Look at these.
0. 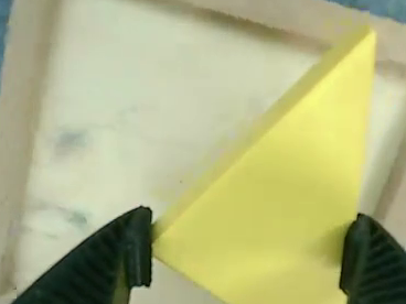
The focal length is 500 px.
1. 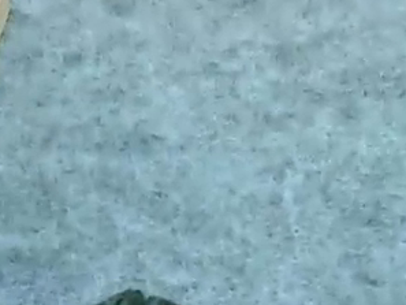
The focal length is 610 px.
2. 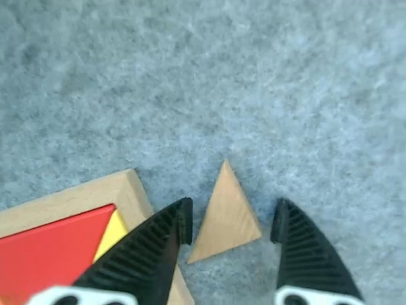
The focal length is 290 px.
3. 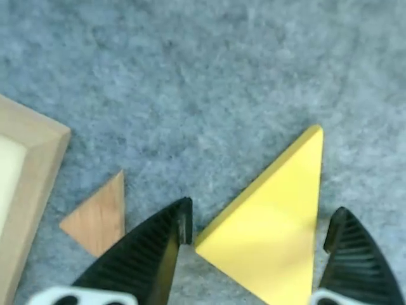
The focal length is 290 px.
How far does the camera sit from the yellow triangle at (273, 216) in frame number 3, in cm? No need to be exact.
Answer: 11
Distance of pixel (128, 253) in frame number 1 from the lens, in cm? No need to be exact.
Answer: 17
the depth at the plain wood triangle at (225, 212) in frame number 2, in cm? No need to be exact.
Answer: 11
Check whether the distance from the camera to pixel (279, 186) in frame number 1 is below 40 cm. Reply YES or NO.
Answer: YES
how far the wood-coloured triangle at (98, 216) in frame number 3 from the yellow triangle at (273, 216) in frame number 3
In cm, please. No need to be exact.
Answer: 7
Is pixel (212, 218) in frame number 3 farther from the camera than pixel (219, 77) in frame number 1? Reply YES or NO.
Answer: NO
